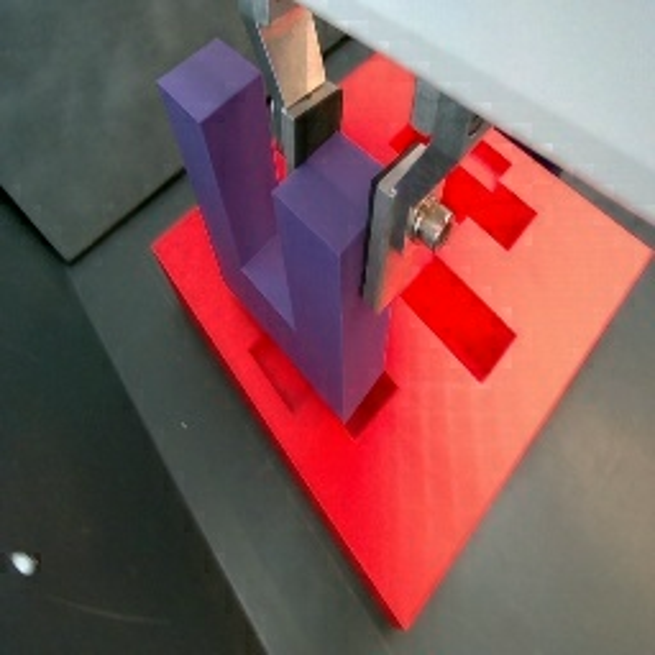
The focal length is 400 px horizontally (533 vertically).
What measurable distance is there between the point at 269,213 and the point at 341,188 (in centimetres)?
7.9

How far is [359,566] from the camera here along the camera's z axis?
0.638 ft

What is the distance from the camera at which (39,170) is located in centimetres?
31.6

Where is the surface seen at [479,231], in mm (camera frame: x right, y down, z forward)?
(104, -48, 260)

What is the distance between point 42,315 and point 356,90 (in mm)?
260

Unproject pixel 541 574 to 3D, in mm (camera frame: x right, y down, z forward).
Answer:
(129, 106, 231)

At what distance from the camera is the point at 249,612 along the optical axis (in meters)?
0.231

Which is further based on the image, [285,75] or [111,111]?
[111,111]

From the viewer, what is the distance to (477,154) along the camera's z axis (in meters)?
0.298

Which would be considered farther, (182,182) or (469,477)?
(182,182)

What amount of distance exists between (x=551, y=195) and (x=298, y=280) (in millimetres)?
209

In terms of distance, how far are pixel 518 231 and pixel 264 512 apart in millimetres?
225

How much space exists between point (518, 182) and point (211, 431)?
0.809ft

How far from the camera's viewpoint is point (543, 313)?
235mm

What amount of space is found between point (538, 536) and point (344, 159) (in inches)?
8.31

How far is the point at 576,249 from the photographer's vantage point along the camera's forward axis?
0.250 meters

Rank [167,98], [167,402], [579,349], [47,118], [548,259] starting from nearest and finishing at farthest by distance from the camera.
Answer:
[167,98] → [579,349] → [548,259] → [167,402] → [47,118]

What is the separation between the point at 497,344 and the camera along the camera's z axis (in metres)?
0.248

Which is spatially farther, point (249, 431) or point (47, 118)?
point (47, 118)

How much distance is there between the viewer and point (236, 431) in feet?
0.899

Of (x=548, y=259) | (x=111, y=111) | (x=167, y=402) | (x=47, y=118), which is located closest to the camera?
(x=548, y=259)

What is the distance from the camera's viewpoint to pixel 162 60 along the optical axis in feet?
1.144

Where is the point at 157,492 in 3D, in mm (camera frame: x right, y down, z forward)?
(-99, 74, 242)
